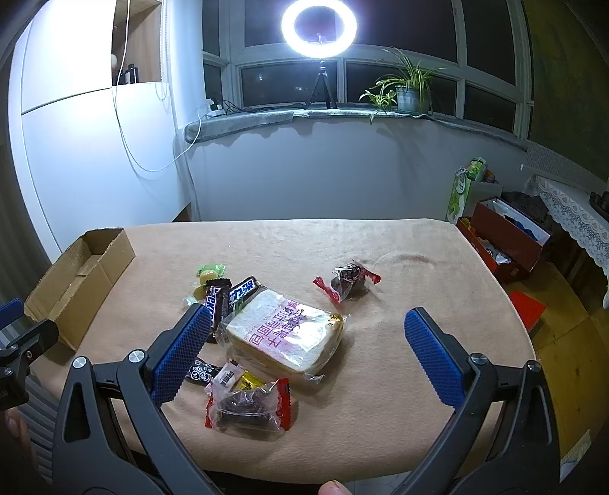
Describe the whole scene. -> A table with a beige cover holds a clear-wrapped package, several smaller wrapped snacks and an open cardboard box. Black gripper jaws with blue pads reach in from the bottom of the view. Behind the table, a lit ring light and a potted plant stand on a windowsill, with a white cabinet to the left.
Which is further into the scene, the chocolate bar at pixel (224, 297) or the surface at (451, 105)? -> The surface at (451, 105)
Check whether the distance from the camera to the surface at (120, 188) exceeds 80 centimeters. Return a boolean. -> False
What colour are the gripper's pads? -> Blue
Is the surface at (213, 370) nearer to the point the photo was taken from than the surface at (402, 229)? Return a boolean. -> True
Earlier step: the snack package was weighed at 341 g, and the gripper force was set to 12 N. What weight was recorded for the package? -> The package was recorded at 341 g.
From the camera, how far is the surface at (223, 101)? -> Approx. 108.3 centimeters
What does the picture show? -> A gripper with blue pads is held over a table with wrapped snacks and an open cardboard box.
